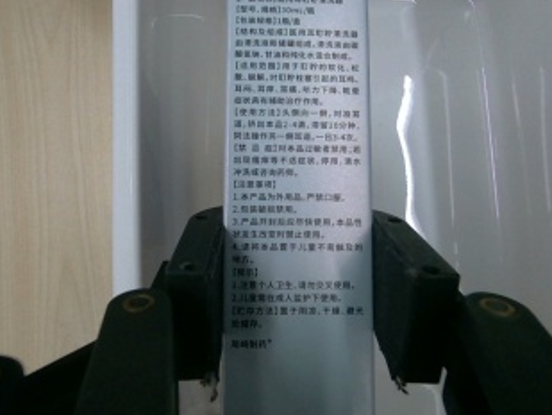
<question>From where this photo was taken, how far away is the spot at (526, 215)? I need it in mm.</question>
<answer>About 230 mm.</answer>
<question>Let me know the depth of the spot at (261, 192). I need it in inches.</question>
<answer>It's roughly 3.7 in from the lens.</answer>
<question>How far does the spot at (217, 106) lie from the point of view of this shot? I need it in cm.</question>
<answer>The camera is 23.6 cm from the spot at (217, 106).</answer>
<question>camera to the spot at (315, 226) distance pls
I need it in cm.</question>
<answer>Around 9.4 cm.</answer>
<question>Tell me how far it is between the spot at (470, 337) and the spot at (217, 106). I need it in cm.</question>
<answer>Somewhere around 20.2 cm.</answer>
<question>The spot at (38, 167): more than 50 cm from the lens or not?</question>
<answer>no</answer>
